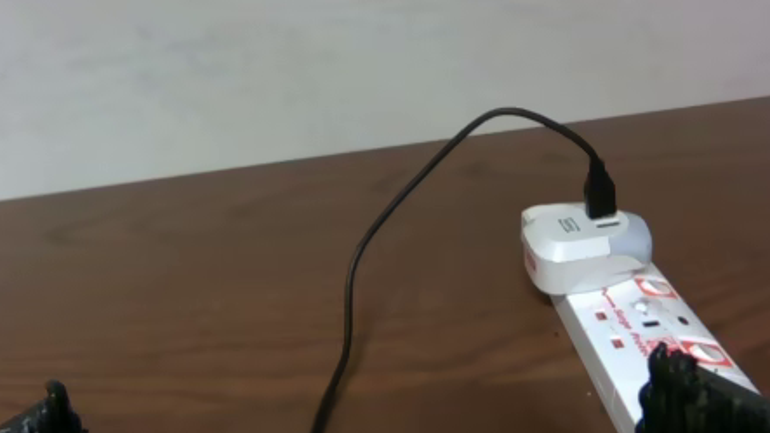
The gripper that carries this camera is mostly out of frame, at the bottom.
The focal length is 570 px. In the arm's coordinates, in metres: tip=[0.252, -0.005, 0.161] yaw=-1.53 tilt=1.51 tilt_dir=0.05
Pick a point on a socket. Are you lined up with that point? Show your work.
Socket: at (628, 322)
Where the gripper would land if lowered vertically: below the image
Gap right in the image ≈ 0.135 m
Gap up in the image ≈ 0.176 m
Image right, in the arm's axes = (cos(yaw), sin(yaw)) = (cos(-1.53), sin(-1.53)) = (0.041, -0.999)
Image up, in the arm's axes = (-sin(yaw), cos(yaw)) = (0.999, 0.041)
Move = gap right × image right + gap up × image up = 0.135 × (0.041, -0.999) + 0.176 × (0.999, 0.041) = (0.181, -0.128) m
Target = tip + move = (0.252, -0.005) + (0.181, -0.128) = (0.433, -0.133) m
Distance to move = √(0.181² + (-0.128)²) = 0.222 m
Lined up (within 0.02 m)? 0.222 ≥ 0.02, so no
